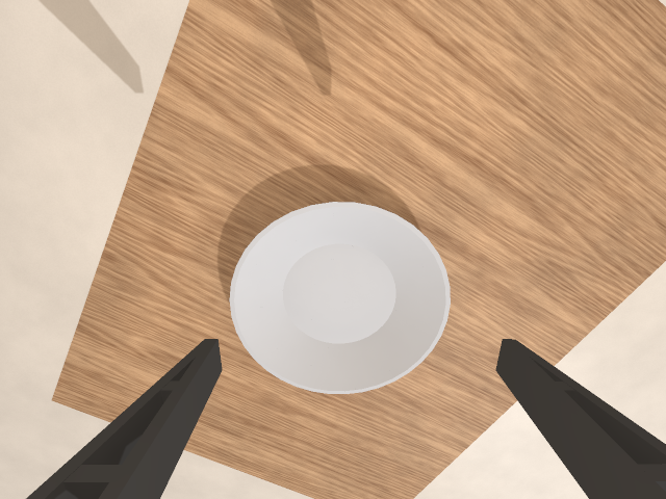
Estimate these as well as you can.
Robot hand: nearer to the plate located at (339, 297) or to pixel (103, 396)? The plate located at (339, 297)
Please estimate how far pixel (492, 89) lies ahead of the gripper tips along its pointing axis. Around 0.106m
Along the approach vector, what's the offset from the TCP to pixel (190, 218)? Around 0.110m
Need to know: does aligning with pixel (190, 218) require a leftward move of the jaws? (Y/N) Y
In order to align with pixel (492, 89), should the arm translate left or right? Right
